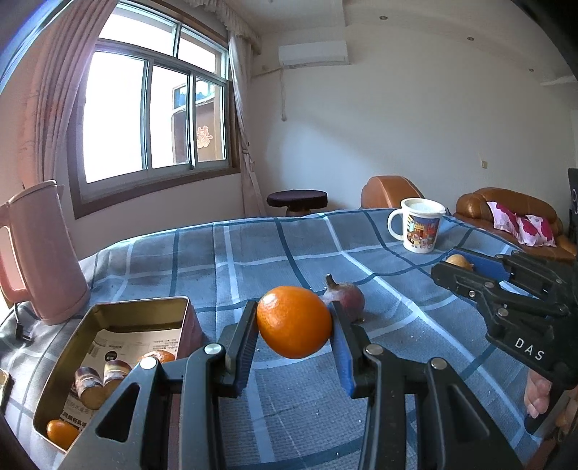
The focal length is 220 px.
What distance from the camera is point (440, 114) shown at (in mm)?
1749

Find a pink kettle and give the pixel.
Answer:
(43, 253)

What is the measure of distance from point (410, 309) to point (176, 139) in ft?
6.179

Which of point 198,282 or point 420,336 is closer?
point 420,336

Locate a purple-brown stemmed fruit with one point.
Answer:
(344, 298)

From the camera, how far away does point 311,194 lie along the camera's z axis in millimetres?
2188

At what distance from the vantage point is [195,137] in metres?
1.597

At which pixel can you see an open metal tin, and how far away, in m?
(141, 306), 0.210 m

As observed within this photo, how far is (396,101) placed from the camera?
6.102 feet

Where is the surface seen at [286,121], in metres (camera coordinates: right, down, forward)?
(-0.050, -1.481, 2.270)

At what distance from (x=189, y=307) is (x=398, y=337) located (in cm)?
22.3

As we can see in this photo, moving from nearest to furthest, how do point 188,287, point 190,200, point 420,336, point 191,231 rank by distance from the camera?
1. point 420,336
2. point 188,287
3. point 191,231
4. point 190,200

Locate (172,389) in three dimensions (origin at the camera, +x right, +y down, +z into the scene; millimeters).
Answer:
(-43, 51, 61)

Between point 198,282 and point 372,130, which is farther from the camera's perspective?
point 372,130

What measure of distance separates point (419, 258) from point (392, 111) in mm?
2344

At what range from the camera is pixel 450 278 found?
12.3 centimetres

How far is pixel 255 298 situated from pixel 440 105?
2.835 metres

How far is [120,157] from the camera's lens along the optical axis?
975mm

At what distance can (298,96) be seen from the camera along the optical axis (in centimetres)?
210.9

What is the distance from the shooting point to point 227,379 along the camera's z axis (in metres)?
0.066
